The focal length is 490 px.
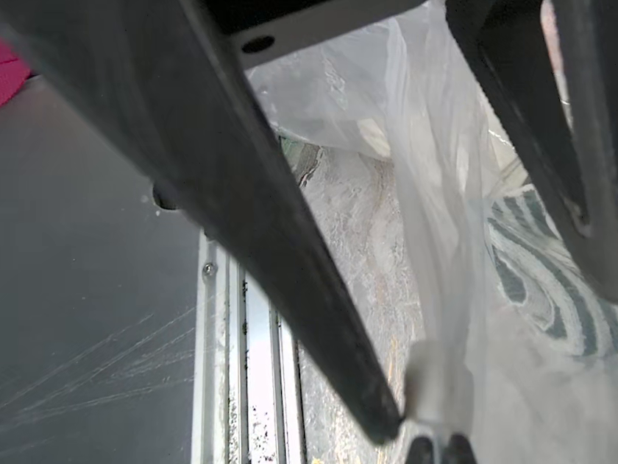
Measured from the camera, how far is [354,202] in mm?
484

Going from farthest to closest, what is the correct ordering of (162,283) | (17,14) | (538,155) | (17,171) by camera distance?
(17,171), (162,283), (538,155), (17,14)

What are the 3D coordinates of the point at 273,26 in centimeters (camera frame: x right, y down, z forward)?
(-0.6, -3.5, 9.2)

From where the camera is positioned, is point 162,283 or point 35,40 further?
point 162,283

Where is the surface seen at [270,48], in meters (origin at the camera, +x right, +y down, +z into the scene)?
(-0.007, -0.034, 0.101)

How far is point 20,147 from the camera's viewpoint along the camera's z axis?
0.739m

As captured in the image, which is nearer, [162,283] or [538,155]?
[538,155]

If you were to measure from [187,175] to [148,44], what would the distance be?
0.053 ft

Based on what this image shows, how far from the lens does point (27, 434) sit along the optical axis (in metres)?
0.510

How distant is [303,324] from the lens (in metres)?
0.088

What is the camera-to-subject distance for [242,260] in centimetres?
8.1

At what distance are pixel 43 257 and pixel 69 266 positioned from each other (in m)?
0.043

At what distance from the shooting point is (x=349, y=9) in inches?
3.75

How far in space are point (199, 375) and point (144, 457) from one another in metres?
0.064

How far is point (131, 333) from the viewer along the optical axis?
0.518 meters

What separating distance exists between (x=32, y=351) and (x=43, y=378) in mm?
34

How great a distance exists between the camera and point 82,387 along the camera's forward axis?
51.0 cm

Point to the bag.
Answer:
[436,377]
